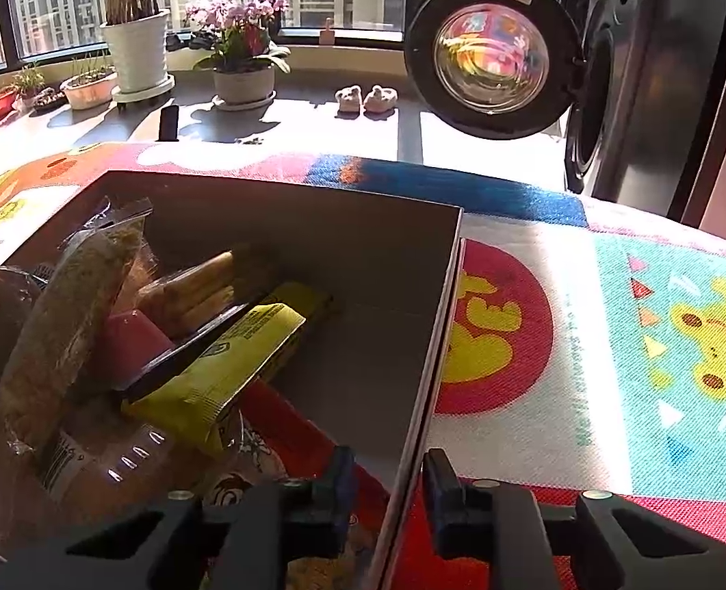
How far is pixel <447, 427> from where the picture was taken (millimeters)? 216 millimeters
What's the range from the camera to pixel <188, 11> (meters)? 1.85 meters
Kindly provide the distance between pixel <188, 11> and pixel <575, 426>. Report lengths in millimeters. 2237 millimeters
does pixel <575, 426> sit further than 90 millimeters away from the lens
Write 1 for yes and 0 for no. 1
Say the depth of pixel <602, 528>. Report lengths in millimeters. 69 millimeters
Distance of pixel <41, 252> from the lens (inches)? 9 inches
